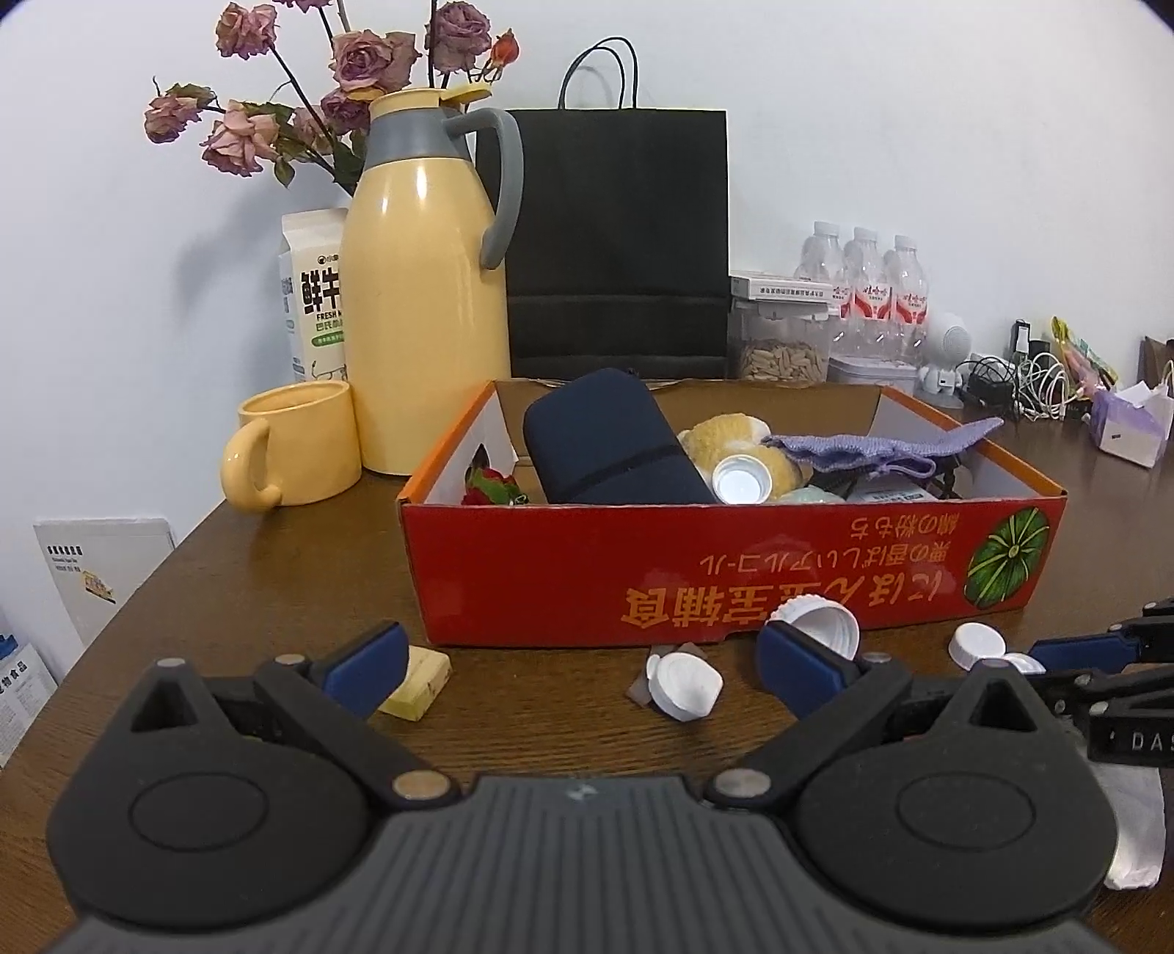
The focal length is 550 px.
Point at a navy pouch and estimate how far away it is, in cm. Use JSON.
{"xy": [617, 448], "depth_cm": 26.6}
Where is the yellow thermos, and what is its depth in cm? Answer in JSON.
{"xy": [426, 294], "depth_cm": 37.3}
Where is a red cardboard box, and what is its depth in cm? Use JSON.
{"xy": [734, 558], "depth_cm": 21.1}
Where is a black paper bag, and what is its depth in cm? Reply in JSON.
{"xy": [617, 235], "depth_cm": 50.3}
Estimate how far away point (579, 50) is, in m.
0.499
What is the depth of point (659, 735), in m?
0.190
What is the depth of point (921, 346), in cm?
62.3
